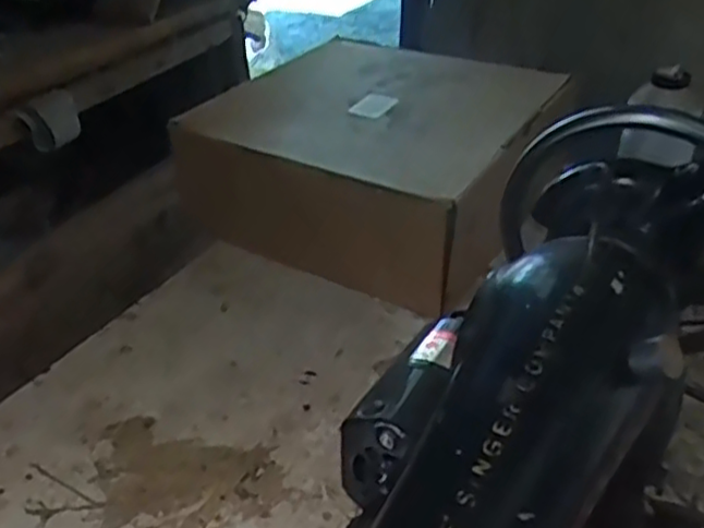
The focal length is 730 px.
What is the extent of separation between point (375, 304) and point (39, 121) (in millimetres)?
290

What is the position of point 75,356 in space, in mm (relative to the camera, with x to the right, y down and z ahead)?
(-195, 65, 518)

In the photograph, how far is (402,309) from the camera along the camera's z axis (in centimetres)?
54.2

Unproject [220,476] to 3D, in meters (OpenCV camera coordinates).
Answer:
(-0.077, 0.124, 0.429)

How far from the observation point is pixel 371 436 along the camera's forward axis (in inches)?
13.42

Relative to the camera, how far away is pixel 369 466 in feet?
1.142

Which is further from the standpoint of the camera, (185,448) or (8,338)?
(8,338)

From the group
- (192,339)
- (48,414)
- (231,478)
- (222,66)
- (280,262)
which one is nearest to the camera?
(231,478)

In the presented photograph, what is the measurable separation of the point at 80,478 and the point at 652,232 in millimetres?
340

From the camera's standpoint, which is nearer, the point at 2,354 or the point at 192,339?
the point at 192,339

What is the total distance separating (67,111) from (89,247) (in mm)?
120

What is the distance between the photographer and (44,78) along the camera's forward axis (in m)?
0.568

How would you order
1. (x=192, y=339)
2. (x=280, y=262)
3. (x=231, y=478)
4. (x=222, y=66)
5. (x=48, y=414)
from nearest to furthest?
(x=231, y=478) → (x=48, y=414) → (x=192, y=339) → (x=280, y=262) → (x=222, y=66)

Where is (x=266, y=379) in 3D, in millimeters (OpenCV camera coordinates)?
(-57, 77, 492)

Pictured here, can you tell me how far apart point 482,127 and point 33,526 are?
1.316 ft

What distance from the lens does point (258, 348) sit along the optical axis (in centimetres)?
51.6

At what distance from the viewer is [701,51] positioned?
552 mm

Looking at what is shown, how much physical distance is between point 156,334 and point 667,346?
1.250ft

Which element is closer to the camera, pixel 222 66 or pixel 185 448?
pixel 185 448

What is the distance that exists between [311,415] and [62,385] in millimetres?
171

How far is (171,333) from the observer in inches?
21.02

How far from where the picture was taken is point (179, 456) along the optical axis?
1.452ft

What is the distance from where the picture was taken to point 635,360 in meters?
0.248
